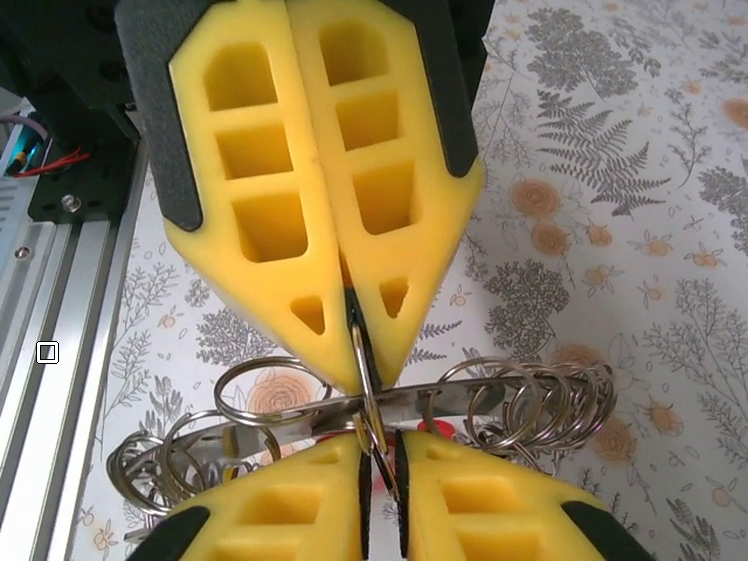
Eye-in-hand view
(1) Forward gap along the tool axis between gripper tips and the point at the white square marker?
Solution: 18.9 cm
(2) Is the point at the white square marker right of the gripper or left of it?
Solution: left
